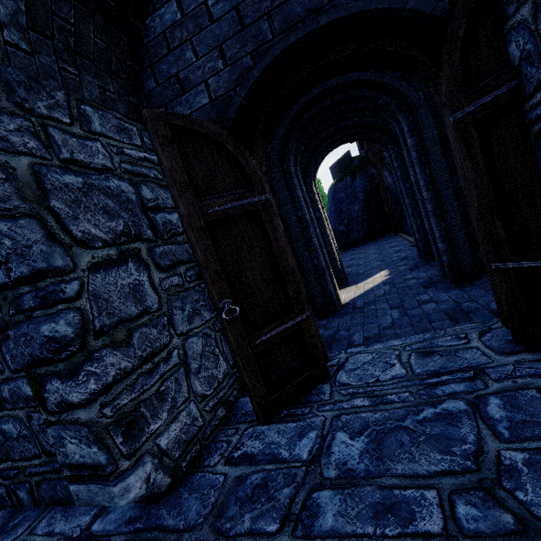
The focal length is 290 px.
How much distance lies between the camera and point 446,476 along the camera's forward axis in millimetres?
1446

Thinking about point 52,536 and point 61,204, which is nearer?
point 61,204

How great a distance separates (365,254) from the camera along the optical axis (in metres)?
10.6

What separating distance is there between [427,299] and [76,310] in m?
3.99

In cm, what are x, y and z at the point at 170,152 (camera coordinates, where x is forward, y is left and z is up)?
(227, 76, 90)

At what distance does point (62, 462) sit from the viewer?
1.85 metres

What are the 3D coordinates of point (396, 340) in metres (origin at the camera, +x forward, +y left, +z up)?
(3.09, -1.35, -0.75)

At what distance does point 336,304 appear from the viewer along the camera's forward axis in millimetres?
4909

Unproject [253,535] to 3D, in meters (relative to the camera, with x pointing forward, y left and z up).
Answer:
(1.51, 0.09, -1.38)

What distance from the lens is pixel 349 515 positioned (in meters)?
1.43

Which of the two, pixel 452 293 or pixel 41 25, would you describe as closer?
pixel 41 25

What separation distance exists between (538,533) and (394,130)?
6.14 meters

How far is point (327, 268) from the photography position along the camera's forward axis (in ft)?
17.0

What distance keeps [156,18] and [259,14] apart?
3.28ft

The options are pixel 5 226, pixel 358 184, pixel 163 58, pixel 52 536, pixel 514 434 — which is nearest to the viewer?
pixel 514 434

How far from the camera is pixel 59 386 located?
1.73 meters

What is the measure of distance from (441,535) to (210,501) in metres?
1.32

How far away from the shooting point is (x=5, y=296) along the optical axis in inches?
68.0

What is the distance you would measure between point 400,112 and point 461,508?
447 cm

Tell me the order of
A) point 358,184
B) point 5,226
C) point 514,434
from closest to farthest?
1. point 514,434
2. point 5,226
3. point 358,184

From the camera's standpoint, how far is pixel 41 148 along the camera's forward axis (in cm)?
189

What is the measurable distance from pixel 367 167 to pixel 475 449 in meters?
16.0

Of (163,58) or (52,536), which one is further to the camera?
(163,58)
